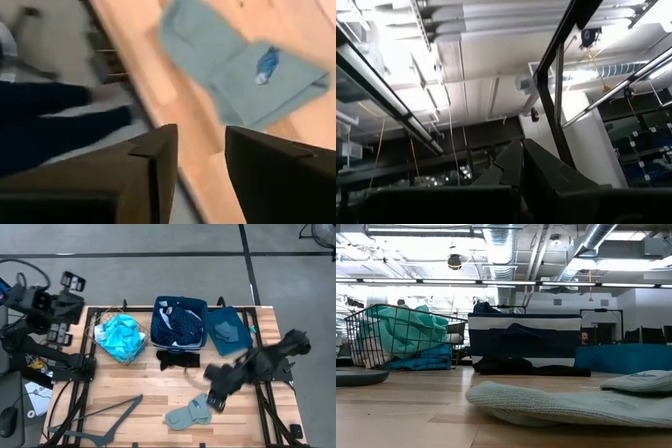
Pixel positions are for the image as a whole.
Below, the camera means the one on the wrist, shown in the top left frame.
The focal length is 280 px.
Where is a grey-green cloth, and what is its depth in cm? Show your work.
Position in the image: (239, 62)
Edge pixels: (158, 31), (296, 108)
Apparent size = √((296 - 158)² + (108 - 31)²) = 158 px
Actual size ≈ 21.8 cm
Depth = focal length · actual size / apparent size = 280 · 21.8 / 158 = 38.6 cm
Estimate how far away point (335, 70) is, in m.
0.330
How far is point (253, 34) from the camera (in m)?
0.364
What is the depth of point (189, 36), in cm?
39.9
